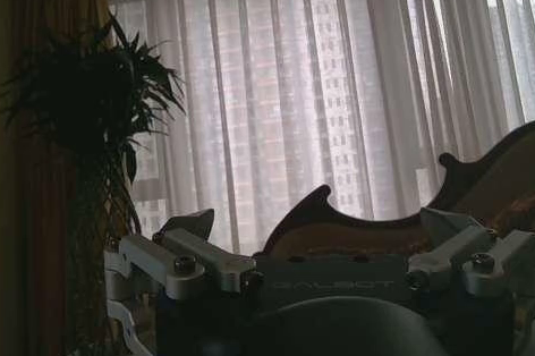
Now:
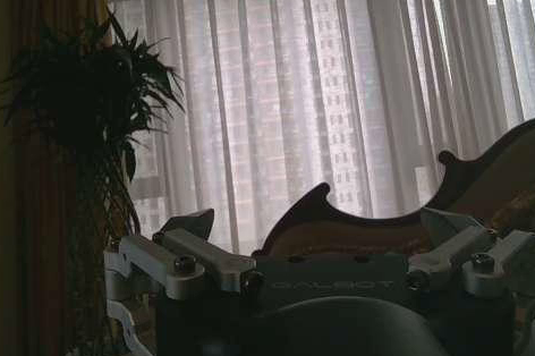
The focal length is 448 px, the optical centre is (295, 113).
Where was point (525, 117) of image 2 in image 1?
[526, 119]
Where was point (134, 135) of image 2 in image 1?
[135, 137]
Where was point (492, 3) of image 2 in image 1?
[493, 5]
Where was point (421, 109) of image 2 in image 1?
[421, 111]
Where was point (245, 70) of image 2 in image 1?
[246, 72]
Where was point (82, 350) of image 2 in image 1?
[82, 353]
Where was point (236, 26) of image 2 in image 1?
[237, 28]
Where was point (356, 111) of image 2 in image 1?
[357, 113]
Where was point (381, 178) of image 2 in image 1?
[382, 180]
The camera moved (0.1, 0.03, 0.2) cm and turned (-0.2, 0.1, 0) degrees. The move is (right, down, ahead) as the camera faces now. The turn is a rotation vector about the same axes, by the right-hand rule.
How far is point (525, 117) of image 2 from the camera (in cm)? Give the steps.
Same point in image 1: (526, 119)
Lens distortion: small
Without the rotation = (526, 119) rotated by (0.2, -0.1, 0) degrees = (525, 117)
Parallax in x = 525 - 525 = 0 px, too small to triangulate
Depth by eye ≈ 253.3 cm
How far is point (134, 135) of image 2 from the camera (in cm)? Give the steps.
Same point in image 1: (135, 137)
Lens distortion: small
Without the rotation = (135, 137) rotated by (0.2, -0.1, 0) degrees = (134, 135)
Parallax in x = 134 - 134 = 0 px, too small to triangulate
Depth by eye ≈ 262.2 cm
